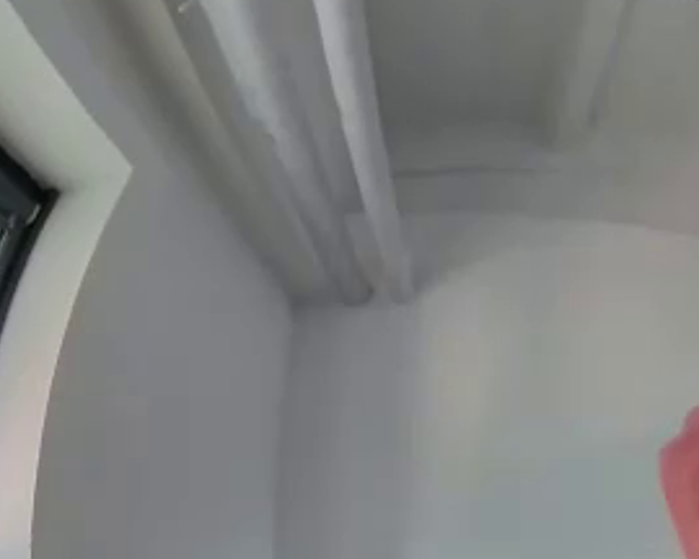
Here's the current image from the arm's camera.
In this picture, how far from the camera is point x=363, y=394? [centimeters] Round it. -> Estimated at 153 cm.
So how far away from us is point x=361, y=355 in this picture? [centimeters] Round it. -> It's about 162 cm away.
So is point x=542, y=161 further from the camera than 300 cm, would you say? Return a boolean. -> False
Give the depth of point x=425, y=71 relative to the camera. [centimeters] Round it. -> I'd say 205 cm.
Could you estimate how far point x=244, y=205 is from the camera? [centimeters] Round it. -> Maybe 139 cm.
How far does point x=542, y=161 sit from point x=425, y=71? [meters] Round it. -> Best guess: 0.75 m.
